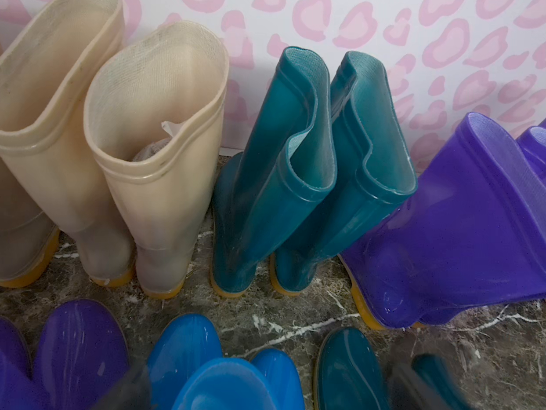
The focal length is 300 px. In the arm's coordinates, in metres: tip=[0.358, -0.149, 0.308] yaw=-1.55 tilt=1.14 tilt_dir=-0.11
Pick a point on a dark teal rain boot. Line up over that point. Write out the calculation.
Dark teal rain boot: pixel (276, 181)
Going straight down, the gripper lands at: (247, 392)
Offset right in the picture ≈ 0.018 m
Offset up in the picture ≈ 0.124 m
Picture right, in the arm's axes = (cos(yaw), sin(yaw)) = (cos(-1.55), sin(-1.55)) = (0.021, -1.000)
Picture up, in the arm's axes = (-sin(yaw), cos(yaw)) = (1.000, 0.021)
Move = offset right × picture right + offset up × picture up = 0.018 × (0.021, -1.000) + 0.124 × (1.000, 0.021) = (0.124, -0.015) m
Goal = tip + move = (0.358, -0.149) + (0.124, -0.015) = (0.482, -0.164) m
Distance to move = √(0.124² + (-0.015)²) = 0.125 m
Already lined up (within 0.02 m)? 0.125 ≥ 0.02, so no
